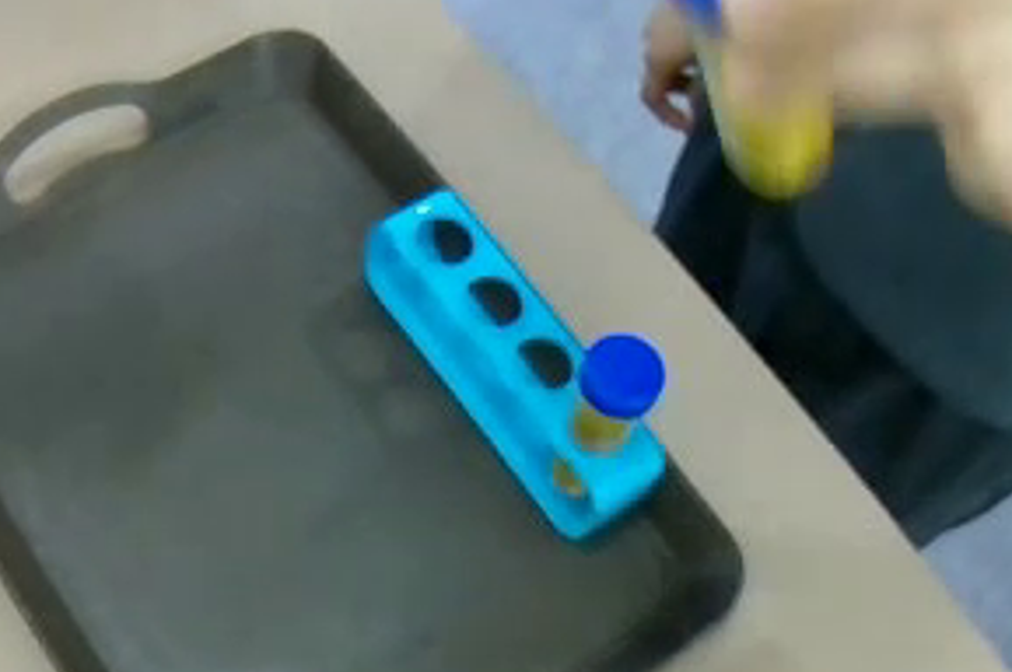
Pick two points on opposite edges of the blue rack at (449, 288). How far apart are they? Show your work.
True span ≈ 17.1 cm
Edges: (396, 215), (624, 508)
Span in the image = sqrt((624 - 396)^2 + (508 - 215)^2) = 371 px
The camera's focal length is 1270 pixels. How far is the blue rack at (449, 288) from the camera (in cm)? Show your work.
Depth = focal length * true span / span in the image = 1270 * 17.1 / 371 = 58.5 cm
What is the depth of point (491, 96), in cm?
68.0
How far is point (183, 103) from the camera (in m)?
0.648
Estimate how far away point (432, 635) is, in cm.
57.3
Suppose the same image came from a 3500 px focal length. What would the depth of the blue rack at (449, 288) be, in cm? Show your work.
Depth = focal length * true span / span in the image = 3500 * 17.1 / 371 = 161.3 cm
